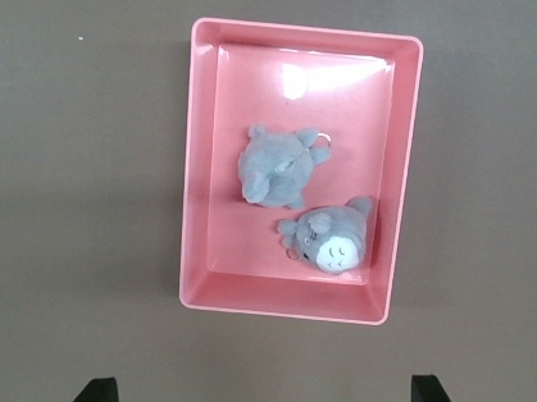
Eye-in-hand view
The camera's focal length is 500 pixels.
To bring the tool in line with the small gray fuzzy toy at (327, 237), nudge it right.
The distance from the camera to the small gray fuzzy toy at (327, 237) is 0.580 metres.
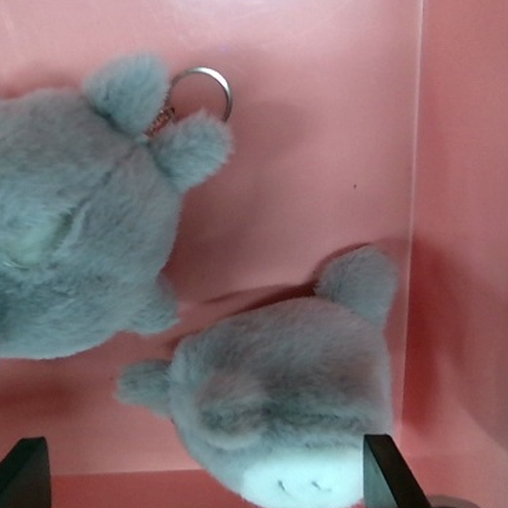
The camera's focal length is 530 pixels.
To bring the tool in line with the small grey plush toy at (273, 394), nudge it right.
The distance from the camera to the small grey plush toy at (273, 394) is 0.173 metres.
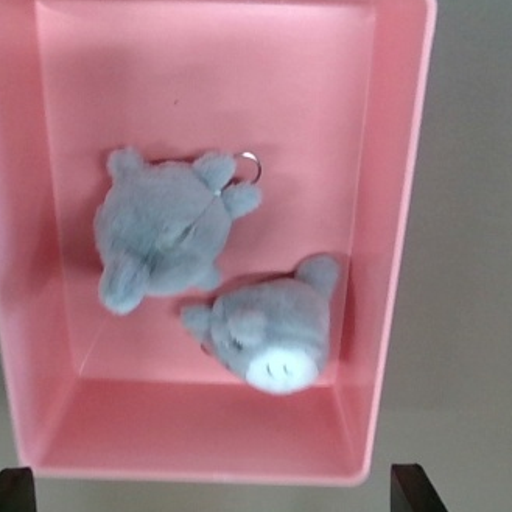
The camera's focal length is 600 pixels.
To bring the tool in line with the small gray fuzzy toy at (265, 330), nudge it right.
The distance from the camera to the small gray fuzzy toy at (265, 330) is 0.401 metres.
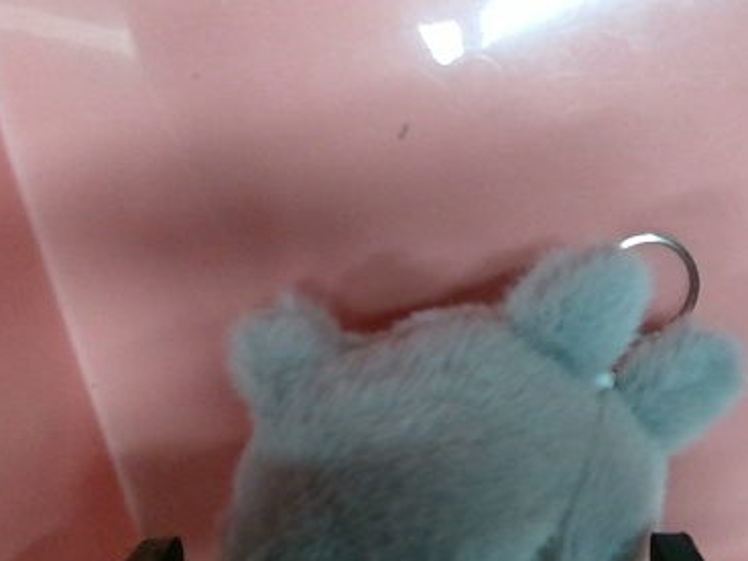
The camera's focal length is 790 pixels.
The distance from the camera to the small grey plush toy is 0.127 metres.
